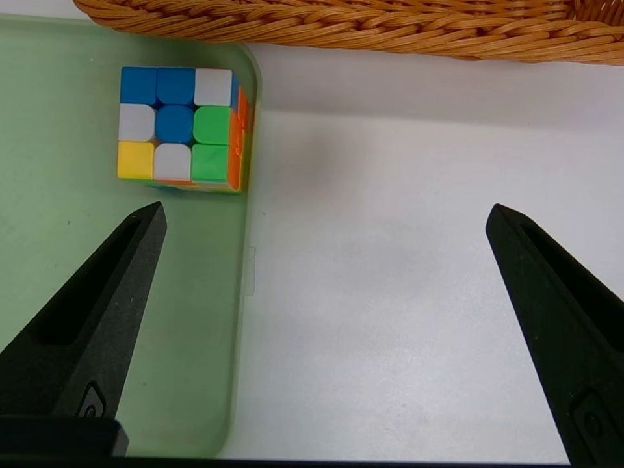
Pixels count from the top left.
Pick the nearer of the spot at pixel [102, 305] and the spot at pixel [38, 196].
The spot at pixel [102, 305]

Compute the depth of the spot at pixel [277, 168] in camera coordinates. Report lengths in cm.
Around 26.8 centimeters

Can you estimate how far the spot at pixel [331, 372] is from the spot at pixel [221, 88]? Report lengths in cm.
Around 17.7 centimeters

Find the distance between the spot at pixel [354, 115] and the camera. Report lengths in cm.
Around 27.2 centimeters

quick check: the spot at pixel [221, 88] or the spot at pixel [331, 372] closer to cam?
The spot at pixel [221, 88]

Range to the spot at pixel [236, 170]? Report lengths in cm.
Around 23.0 centimeters

